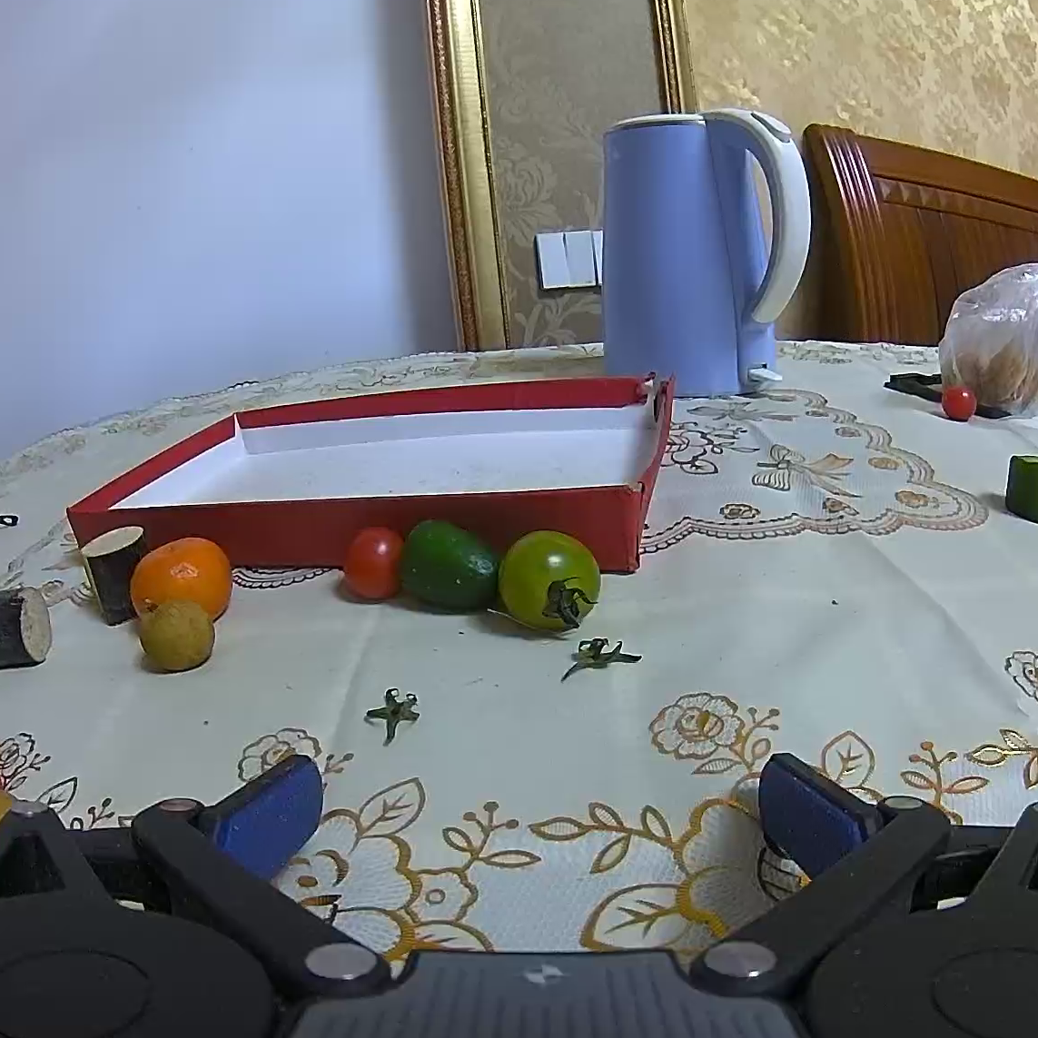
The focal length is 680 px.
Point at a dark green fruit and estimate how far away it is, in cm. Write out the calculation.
Location: (450, 567)
Edge pixels: (442, 611), (456, 526)
Size in the image = sqrt((456 - 442)^2 + (611 - 526)^2) = 86 px
Physical size ≈ 3.1 cm
Distance from the camera = focal length * physical size / size in the image = 680 * 3.1 / 86 = 24.5 cm
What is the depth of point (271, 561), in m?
0.291
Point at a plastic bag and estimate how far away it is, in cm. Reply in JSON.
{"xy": [1009, 335], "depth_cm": 38.9}
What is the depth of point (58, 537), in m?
0.367
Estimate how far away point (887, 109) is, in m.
0.913
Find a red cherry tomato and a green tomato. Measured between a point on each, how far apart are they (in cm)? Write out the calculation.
Red cherry tomato: pixel (373, 562), depth ≈ 25.5 cm
Green tomato: pixel (548, 580), depth ≈ 21.8 cm
Difference in the image plane ≈ 6.7 cm
Depth difference = 25.5 - 21.8 = 3.7 cm
Total distance = sqrt(difference in the image plane^2 + depth difference^2) = sqrt(6.7^2 + 3.7^2) = 7.7 cm
